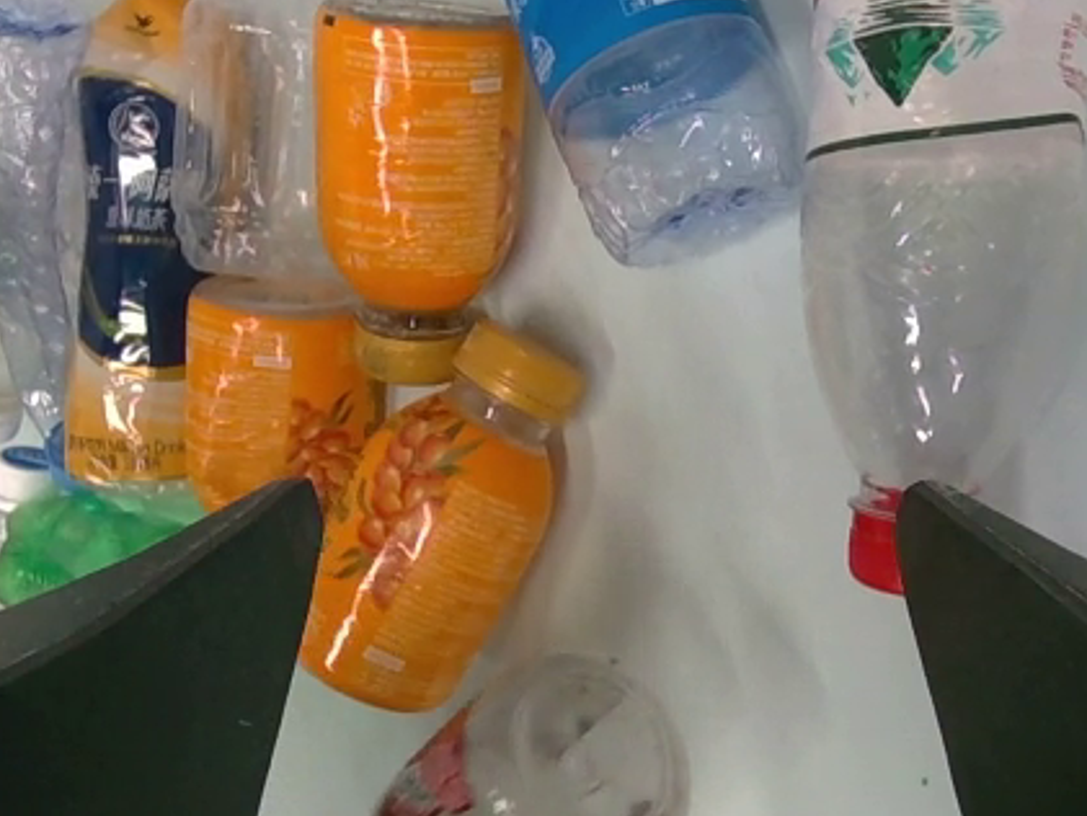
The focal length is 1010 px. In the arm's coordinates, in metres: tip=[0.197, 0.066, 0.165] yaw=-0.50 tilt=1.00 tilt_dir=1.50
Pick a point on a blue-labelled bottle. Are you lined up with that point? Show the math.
Blue-labelled bottle: pixel (657, 65)
Going straight down, the gripper lands at: (863, 447)
Offset right in the picture ≈ -0.046 m
Offset up in the picture ≈ 0.093 m
Picture right, in the arm's axes = (cos(yaw), sin(yaw)) = (cos(-0.50), sin(-0.50)) = (0.878, -0.479)
Picture up, in the arm's axes = (-sin(yaw), cos(yaw)) = (0.479, 0.878)
Move = offset right × picture right + offset up × picture up = -0.046 × (0.878, -0.479) + 0.093 × (0.479, 0.878) = (0.004, 0.104) m
Target = tip + move = (0.197, 0.066) + (0.004, 0.104) = (0.201, 0.170) m
Length of the move = √(0.004² + 0.104²) = 0.104 m
Lined up (within 0.02 m)? 0.104 ≥ 0.02, so no
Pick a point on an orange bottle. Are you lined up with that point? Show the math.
Orange bottle: pixel (437, 525)
Going straight down, the gripper lands at: (863, 447)
Offset right in the picture ≈ -0.124 m
Offset up in the picture ≈ -0.028 m
Picture right, in the arm's axes = (cos(yaw), sin(yaw)) = (cos(-0.50), sin(-0.50)) = (0.878, -0.479)
Picture up, in the arm's axes = (-sin(yaw), cos(yaw)) = (0.479, 0.878)
Move = offset right × picture right + offset up × picture up = -0.124 × (0.878, -0.479) + (-0.028) × (0.479, 0.878) = (-0.122, 0.035) m
Target = tip + move = (0.197, 0.066) + (-0.122, 0.035) = (0.075, 0.101) m
Length of the move = √((-0.122)² + 0.035²) = 0.127 m
Lined up (within 0.02 m)? 0.127 ≥ 0.02, so no
